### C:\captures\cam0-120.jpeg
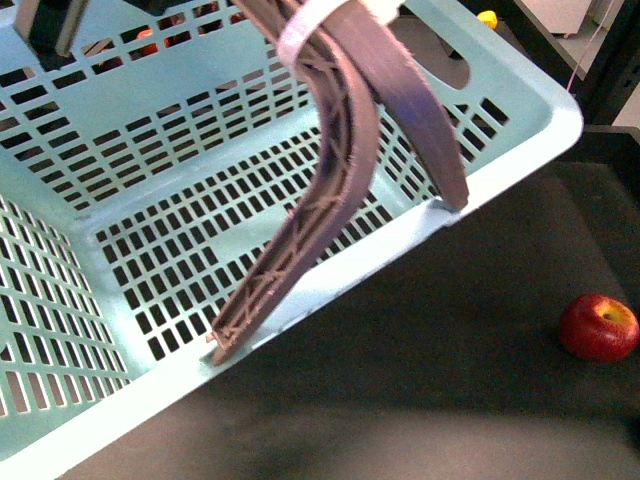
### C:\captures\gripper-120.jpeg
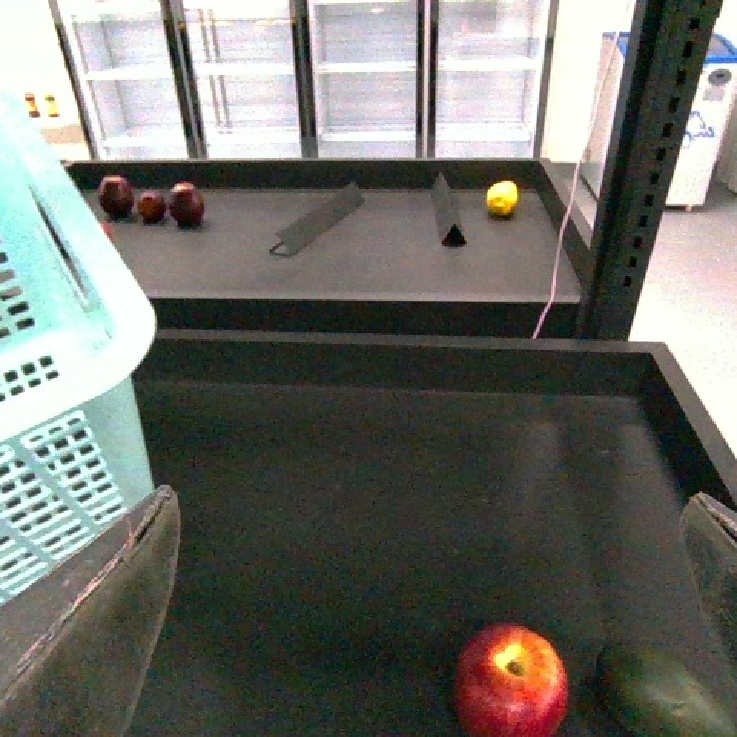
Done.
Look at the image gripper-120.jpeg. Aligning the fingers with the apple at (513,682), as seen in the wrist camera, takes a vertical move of 12.8 inches down.
